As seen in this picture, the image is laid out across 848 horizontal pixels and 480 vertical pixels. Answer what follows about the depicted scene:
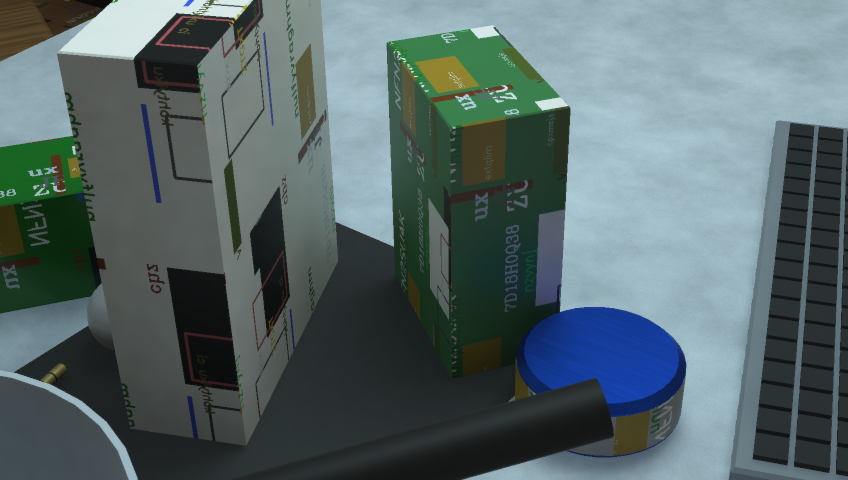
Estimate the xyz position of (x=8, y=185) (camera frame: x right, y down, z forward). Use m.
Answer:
(-0.233, -0.031, 0.711)

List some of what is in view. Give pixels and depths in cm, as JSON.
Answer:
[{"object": "can", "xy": [621, 368], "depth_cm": 62.4}]

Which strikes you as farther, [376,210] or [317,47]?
[376,210]

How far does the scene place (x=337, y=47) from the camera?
102.2 cm

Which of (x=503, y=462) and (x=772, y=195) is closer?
(x=503, y=462)

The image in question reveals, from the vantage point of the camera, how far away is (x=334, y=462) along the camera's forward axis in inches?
17.32

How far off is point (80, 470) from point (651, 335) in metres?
0.29

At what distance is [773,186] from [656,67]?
0.678 ft

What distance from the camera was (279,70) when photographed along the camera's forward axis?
2.030 feet

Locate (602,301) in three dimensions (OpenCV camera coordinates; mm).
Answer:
(103, 35, 730)

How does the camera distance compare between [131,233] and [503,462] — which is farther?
[131,233]

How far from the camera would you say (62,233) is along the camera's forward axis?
71.4 centimetres

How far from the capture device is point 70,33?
1.05 metres

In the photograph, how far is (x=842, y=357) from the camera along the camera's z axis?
25.88 inches

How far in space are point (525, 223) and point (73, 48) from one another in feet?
0.77

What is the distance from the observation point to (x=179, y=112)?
53.1 cm

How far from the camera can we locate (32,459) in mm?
523

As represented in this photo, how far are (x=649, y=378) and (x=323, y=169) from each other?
220mm
